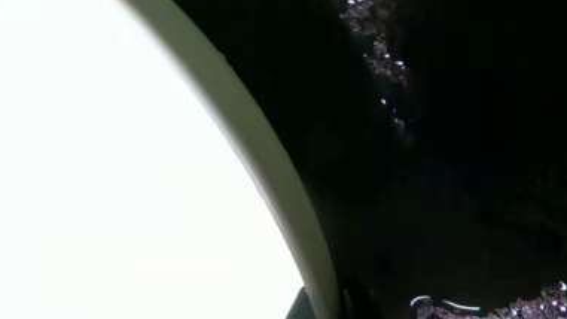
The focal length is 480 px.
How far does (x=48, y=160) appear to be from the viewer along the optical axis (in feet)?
0.398

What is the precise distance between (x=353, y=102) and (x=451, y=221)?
0.026 m

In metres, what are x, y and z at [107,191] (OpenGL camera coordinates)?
(-0.041, -0.007, -0.117)

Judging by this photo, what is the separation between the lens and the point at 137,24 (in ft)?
0.296

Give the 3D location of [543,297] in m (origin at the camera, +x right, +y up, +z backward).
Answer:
(0.044, -0.023, -0.079)

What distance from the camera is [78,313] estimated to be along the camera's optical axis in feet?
0.484

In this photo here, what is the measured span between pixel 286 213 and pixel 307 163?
0.010 m

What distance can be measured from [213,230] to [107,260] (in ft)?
0.129

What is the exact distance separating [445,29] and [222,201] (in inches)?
2.23

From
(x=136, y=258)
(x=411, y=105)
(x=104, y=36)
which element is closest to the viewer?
(x=411, y=105)

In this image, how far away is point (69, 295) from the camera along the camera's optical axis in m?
0.146

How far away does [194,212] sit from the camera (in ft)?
0.351

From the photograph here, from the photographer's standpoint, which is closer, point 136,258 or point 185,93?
point 185,93

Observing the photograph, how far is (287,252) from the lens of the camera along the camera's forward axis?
9.5cm

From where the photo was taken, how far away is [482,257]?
8.1 centimetres

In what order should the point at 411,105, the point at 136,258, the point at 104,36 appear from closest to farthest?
the point at 411,105 → the point at 104,36 → the point at 136,258

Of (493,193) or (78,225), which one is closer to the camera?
(493,193)

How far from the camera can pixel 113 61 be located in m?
0.098

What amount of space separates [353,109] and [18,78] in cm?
7.9

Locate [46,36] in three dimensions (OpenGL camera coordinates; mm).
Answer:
(-49, 26, -103)

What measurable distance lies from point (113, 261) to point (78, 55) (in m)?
0.054

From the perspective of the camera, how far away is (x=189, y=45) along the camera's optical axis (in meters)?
0.088
